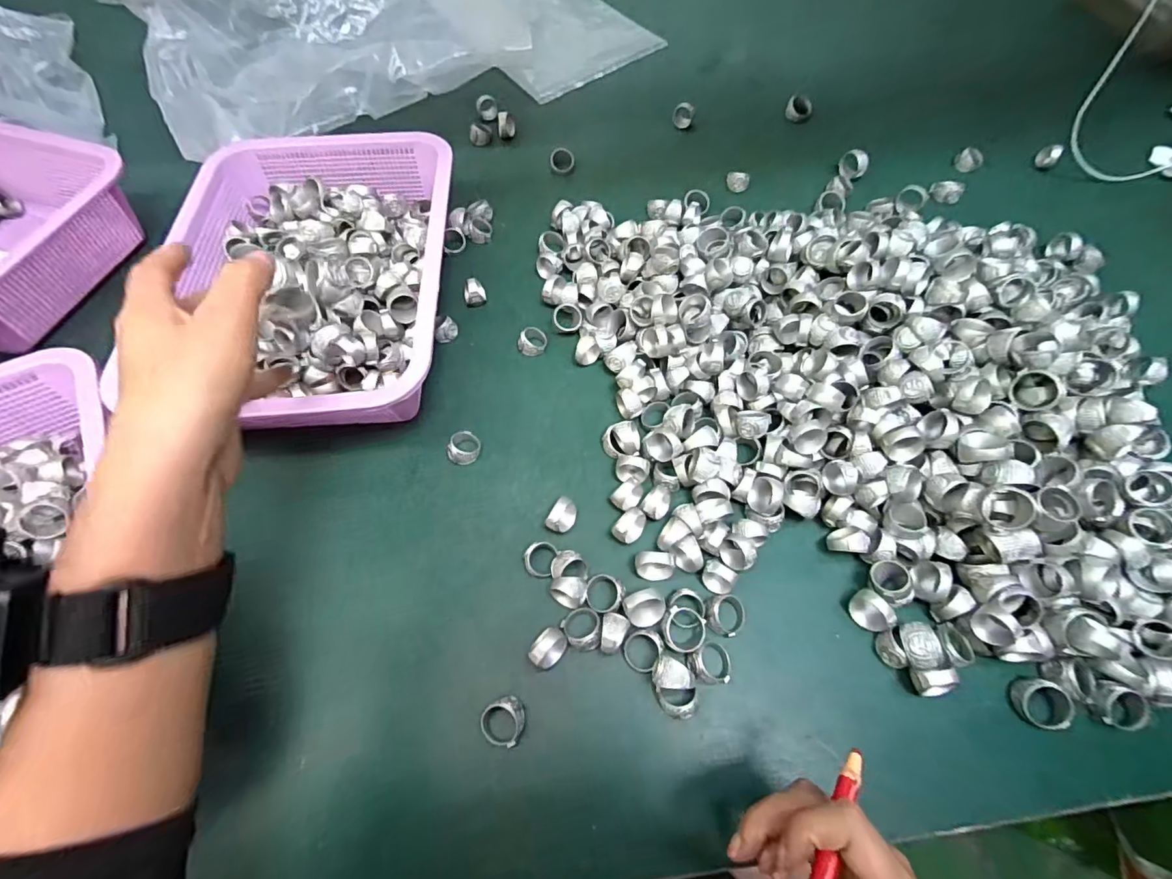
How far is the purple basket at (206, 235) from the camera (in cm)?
43.6
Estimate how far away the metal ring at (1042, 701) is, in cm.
31.3
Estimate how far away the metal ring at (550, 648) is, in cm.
32.5
